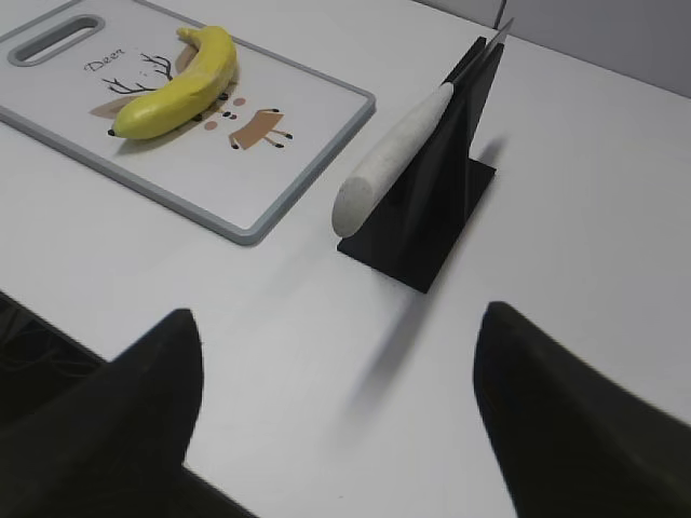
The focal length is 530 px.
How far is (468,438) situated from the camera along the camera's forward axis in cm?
33.2

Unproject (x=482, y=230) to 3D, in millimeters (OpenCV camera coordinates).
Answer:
(111, -7, 440)

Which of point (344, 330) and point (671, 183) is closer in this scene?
point (344, 330)

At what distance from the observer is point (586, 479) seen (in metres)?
0.077

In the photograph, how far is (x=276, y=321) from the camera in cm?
37.2

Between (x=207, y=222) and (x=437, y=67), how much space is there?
1.044 feet

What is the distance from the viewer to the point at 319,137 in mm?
484

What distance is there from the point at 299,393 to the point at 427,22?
18.88 inches

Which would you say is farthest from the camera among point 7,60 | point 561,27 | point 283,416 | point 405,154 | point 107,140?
point 561,27

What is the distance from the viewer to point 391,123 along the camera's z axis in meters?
0.517

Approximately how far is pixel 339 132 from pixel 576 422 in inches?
17.06

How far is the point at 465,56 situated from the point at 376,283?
0.176 meters

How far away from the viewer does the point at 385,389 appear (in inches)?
13.70

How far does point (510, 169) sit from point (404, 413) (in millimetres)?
257

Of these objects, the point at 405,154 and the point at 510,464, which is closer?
the point at 510,464

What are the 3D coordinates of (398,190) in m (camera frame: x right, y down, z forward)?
(0.033, -0.031, 0.339)

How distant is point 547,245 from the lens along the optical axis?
0.434 meters

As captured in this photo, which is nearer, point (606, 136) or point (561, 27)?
point (606, 136)

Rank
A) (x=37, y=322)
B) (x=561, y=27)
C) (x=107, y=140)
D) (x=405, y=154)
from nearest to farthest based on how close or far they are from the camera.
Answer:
(x=405, y=154) → (x=37, y=322) → (x=107, y=140) → (x=561, y=27)

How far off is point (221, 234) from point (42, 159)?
0.175 metres

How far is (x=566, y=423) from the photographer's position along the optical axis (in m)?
0.082

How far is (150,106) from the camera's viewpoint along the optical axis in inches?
17.76

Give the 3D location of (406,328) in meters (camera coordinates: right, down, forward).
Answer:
(0.042, 0.064, 0.377)
